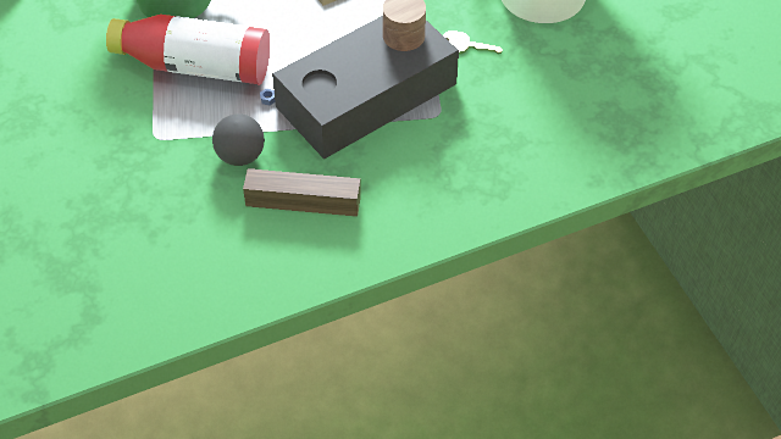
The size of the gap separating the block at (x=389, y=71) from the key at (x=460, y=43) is 16 millimeters.
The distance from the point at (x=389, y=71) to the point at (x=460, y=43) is 103 millimeters.
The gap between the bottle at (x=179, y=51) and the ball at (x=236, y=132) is 47 millimeters.
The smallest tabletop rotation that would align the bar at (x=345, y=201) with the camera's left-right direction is 6°.
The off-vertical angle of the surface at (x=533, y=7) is 9°.
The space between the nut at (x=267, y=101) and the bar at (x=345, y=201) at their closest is 88 millimeters.
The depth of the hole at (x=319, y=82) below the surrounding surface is 5 millimeters.
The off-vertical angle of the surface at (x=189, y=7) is 4°.
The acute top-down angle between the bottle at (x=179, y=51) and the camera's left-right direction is 11°.
